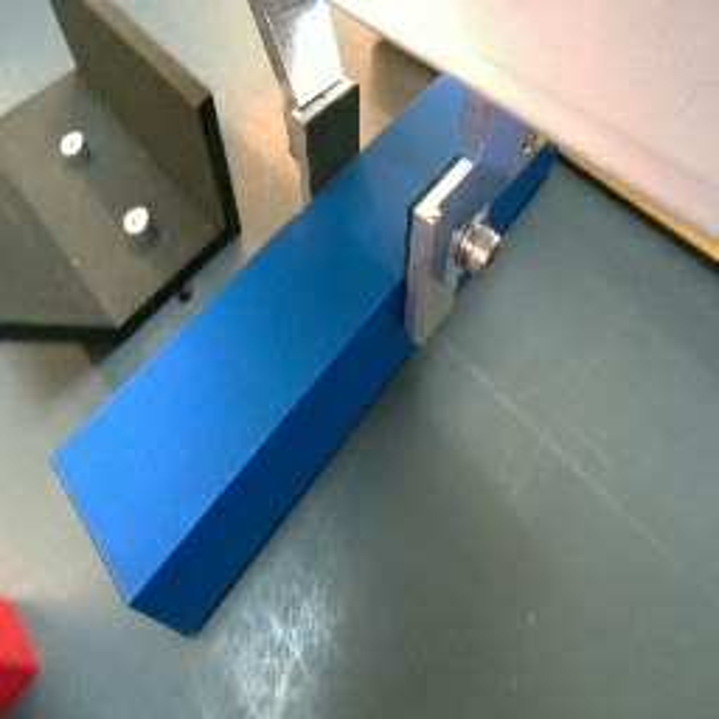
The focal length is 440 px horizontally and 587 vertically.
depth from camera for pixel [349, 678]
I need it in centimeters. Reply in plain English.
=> The range from the camera to pixel [349, 678] is 12.0 centimeters.
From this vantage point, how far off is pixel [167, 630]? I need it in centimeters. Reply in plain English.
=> Along the camera's viewing axis, pixel [167, 630] is 12.5 centimeters out.
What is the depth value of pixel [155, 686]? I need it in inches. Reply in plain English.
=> The camera sees pixel [155, 686] at a depth of 4.7 inches.
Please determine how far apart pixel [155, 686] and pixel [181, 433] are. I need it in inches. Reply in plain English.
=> Between pixel [155, 686] and pixel [181, 433], the distance is 2.3 inches.
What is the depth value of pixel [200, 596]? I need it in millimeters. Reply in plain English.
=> The distance from the camera to pixel [200, 596] is 113 millimeters.
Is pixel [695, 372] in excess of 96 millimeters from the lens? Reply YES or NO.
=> YES
